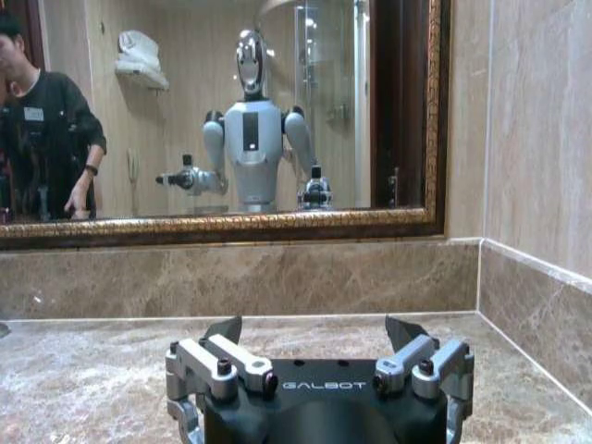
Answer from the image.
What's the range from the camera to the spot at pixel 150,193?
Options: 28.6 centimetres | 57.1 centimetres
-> 57.1 centimetres
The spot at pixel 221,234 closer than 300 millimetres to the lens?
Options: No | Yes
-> No
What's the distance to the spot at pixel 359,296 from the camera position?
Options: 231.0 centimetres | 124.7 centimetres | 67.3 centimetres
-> 67.3 centimetres
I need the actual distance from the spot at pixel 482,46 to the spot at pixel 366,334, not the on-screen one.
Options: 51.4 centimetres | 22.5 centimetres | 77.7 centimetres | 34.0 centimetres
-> 51.4 centimetres
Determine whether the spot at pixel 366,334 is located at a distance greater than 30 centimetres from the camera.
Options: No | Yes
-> Yes
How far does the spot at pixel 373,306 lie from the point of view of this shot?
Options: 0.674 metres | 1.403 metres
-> 0.674 metres
